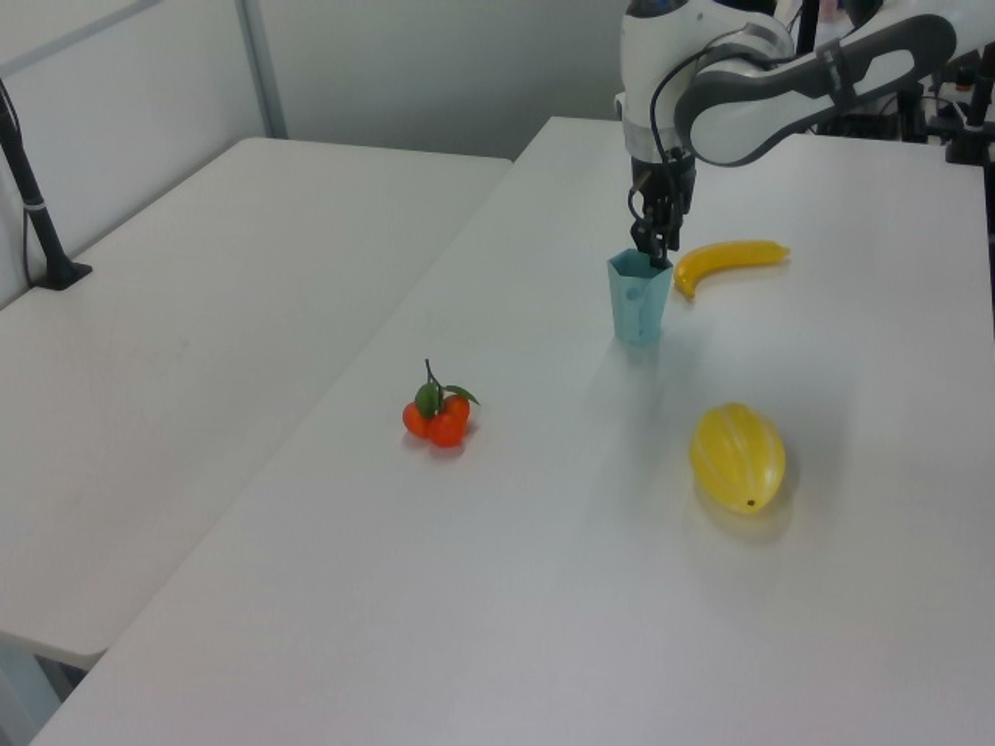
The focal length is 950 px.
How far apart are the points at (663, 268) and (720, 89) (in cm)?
34.2
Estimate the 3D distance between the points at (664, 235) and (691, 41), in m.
0.262
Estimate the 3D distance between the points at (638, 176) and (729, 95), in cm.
22.5
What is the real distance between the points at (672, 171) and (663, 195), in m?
0.034
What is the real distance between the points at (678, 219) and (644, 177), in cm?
11.5
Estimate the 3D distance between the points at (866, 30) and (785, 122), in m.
0.103
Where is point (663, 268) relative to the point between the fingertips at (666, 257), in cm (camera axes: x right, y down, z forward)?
-0.7, 1.6, -1.9
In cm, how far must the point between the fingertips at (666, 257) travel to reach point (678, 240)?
2.7
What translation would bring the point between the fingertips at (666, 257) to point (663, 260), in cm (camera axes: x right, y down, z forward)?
-0.9, 0.7, -2.9
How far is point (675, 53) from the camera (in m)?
0.972
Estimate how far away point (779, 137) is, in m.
0.918
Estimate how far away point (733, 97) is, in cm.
89.8
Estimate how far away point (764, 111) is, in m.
0.896
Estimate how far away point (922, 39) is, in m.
0.824
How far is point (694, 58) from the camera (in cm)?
98.6
